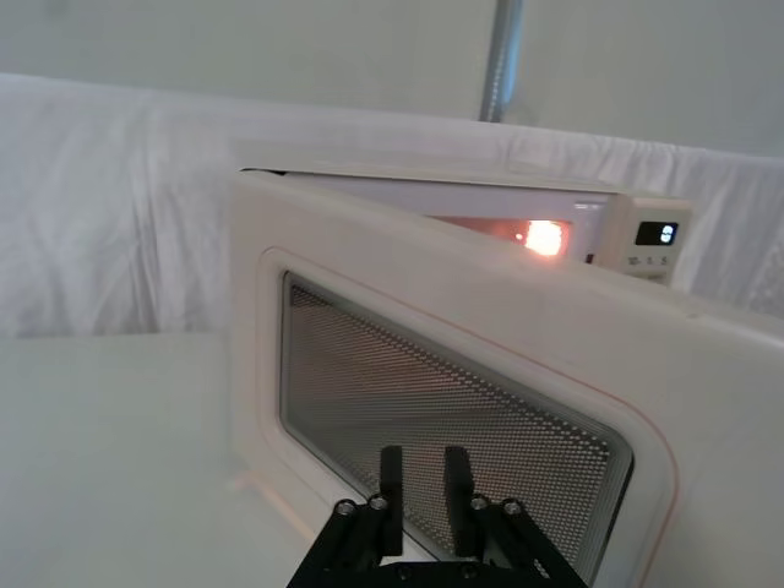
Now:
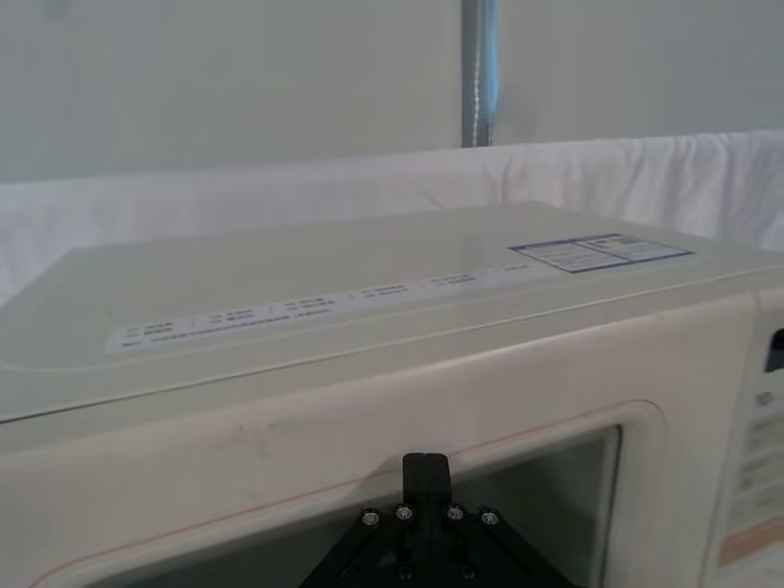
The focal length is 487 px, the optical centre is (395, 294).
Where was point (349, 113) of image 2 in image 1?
[396, 84]
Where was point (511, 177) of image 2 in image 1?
[514, 147]
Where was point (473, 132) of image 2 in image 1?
[488, 116]
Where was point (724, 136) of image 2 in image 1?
[673, 147]
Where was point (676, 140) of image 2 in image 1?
[637, 143]
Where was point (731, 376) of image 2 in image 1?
[616, 241]
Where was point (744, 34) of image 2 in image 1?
[709, 75]
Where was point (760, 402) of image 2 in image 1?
[630, 262]
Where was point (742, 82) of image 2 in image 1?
[703, 113]
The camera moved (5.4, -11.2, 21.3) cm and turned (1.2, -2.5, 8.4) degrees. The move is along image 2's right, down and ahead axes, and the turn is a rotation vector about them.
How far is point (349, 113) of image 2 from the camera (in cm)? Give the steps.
Same point in image 1: (396, 84)
Lens distortion: small
Without the rotation = (396, 84) rotated by (-1.2, 2.5, -8.4) degrees = (387, 97)
Disparity in x = 387 - 349 = 38 px
Pixels from centre = 387 - 395 = -8 px
Depth = (focal length × move right - pixels from centre × move ahead) / disparity = (487 × 5.4 - (-8) × 21.3) / 38 = (2629.8 - (-170.4)) / 38 = 2800.2 / 38 = 73.7 cm
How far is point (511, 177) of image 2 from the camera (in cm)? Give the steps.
Same point in image 1: (514, 147)
Lens distortion: small
Without the rotation = (514, 147) rotated by (-1.2, 2.5, -8.4) degrees = (514, 139)
Disparity in y = 139 - 177 = -38 px
Pixels from centre = 139 - 294 = -155 px
Depth = (focal length × move down - pixels from centre × move ahead) / disparity = (487 × (-11.2) - (-155) × 21.3) / (-38) = (-5454.4 - (-3301.5)) / (-38) = -2152.9 / (-38) = 56.7 cm
